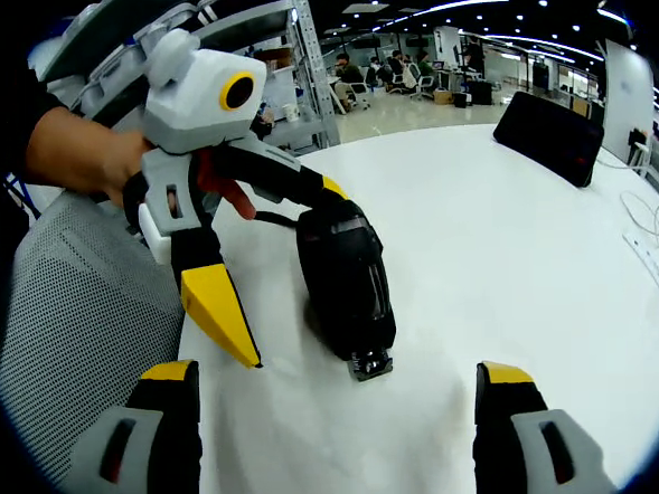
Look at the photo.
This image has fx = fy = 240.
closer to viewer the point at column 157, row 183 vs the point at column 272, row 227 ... the point at column 157, row 183
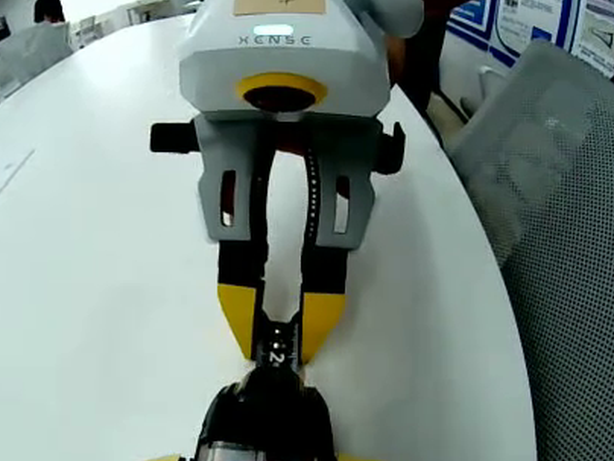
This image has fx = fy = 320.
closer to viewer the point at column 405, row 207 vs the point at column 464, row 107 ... the point at column 405, row 207
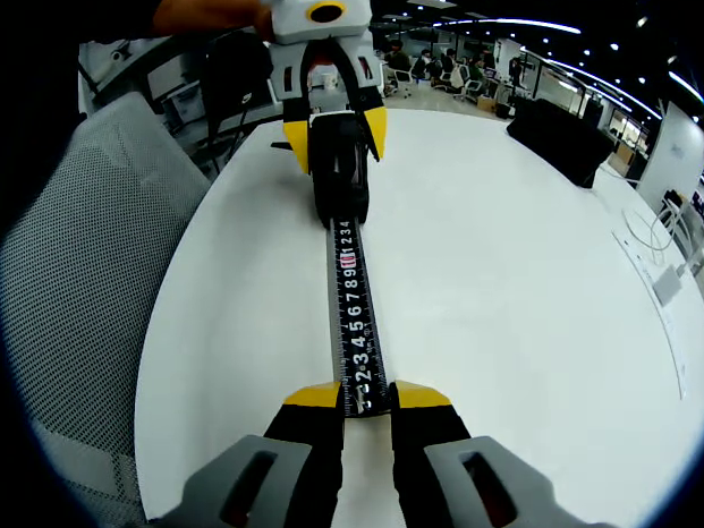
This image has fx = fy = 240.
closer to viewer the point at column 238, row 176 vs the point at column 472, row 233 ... the point at column 472, row 233
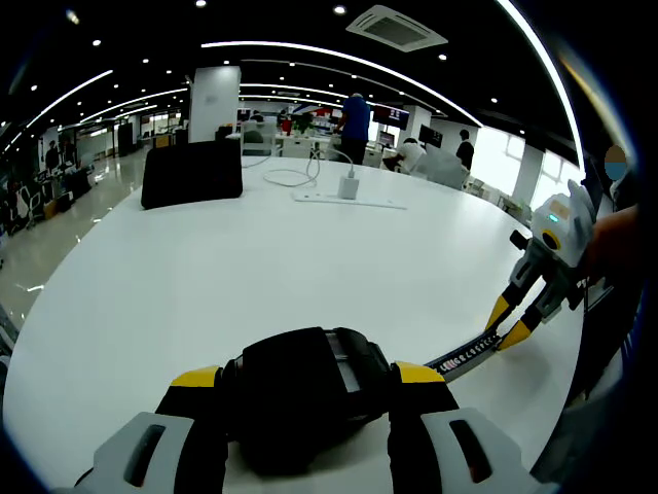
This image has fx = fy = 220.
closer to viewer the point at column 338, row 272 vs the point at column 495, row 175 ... the point at column 338, row 272
